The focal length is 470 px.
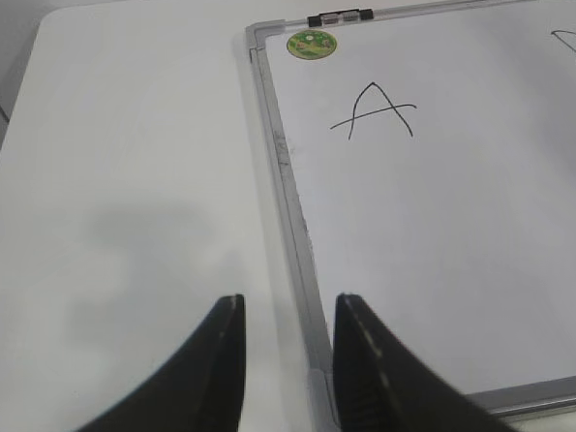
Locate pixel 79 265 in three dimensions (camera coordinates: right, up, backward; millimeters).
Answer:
(-160, -38, -367)

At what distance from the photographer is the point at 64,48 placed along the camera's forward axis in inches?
21.14

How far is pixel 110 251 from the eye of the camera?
37.4cm

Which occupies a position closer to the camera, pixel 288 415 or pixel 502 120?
pixel 288 415

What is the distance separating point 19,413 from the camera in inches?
11.98

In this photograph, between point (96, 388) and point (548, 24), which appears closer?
point (96, 388)

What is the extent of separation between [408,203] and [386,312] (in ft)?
0.33

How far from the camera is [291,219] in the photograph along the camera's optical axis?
38.5 cm

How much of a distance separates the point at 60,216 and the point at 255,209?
16.2cm

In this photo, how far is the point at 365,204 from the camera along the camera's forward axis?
39.2 cm

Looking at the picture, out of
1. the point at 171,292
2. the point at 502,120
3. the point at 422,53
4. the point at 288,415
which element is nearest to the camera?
the point at 288,415

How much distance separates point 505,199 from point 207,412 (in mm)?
374

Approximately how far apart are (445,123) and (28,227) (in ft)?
1.23

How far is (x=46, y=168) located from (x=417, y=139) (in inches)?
13.21

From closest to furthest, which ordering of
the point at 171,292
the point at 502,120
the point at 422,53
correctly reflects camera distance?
the point at 171,292, the point at 502,120, the point at 422,53

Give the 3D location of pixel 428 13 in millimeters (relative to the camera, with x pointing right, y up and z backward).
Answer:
(162, 235, -552)

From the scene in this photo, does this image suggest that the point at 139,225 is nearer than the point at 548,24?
Yes

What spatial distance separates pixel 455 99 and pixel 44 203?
0.39 m

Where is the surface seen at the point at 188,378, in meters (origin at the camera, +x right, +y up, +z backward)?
(-0.017, -0.027, -0.080)

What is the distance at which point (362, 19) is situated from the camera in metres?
0.55

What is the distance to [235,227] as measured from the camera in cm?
38.4

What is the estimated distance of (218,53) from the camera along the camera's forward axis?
0.52 m

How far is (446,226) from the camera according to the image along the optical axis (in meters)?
0.38
